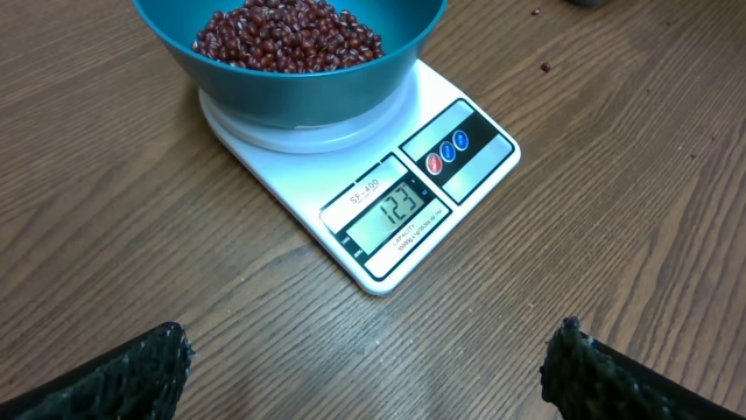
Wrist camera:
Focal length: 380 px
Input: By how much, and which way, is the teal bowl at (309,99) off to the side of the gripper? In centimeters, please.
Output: 3.1 to the left
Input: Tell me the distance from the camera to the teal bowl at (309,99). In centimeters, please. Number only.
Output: 18.4
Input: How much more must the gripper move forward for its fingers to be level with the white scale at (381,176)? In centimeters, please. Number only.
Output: 15.5
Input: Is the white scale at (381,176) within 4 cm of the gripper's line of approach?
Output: Yes
